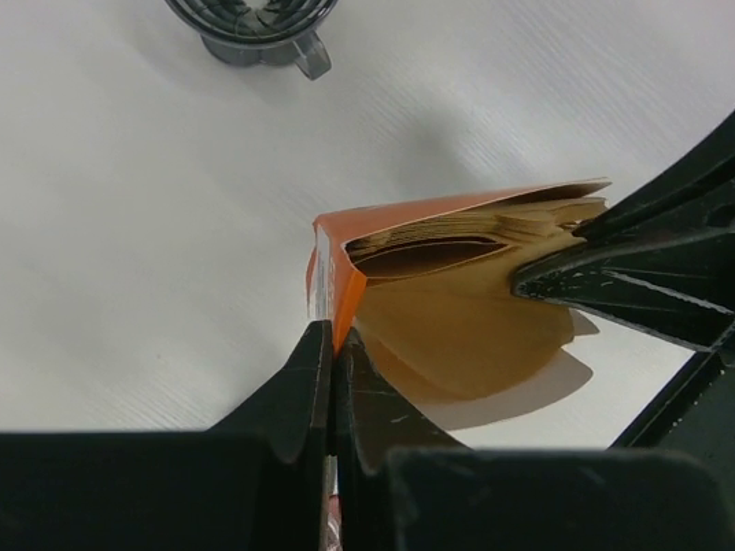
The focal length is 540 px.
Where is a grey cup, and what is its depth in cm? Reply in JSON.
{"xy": [257, 0], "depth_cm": 34.5}
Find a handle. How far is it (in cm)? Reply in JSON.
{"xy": [314, 62], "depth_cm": 29.3}
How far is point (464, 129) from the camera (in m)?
0.37
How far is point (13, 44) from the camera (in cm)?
33.5
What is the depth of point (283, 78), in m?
0.35
